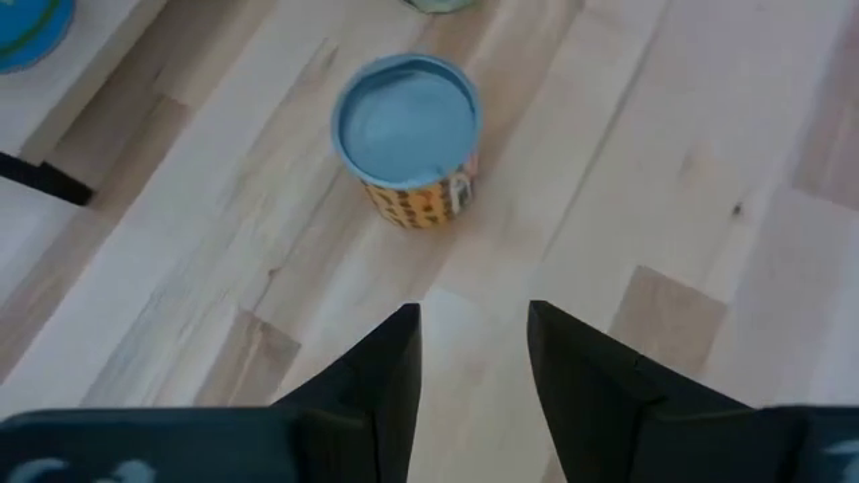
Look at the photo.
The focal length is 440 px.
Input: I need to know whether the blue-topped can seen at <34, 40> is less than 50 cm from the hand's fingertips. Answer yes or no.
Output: Yes
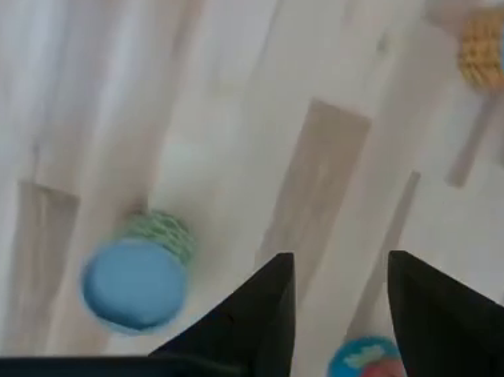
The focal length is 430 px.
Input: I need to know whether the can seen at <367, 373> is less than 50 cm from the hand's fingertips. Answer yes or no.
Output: Yes
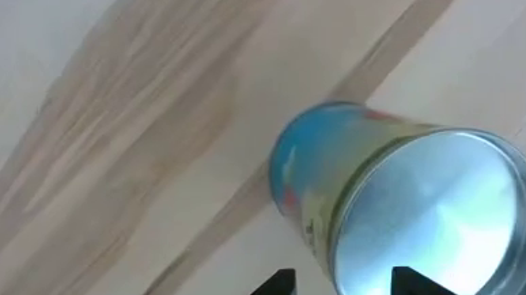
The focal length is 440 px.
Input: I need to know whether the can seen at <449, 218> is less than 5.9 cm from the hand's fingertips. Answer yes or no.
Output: Yes
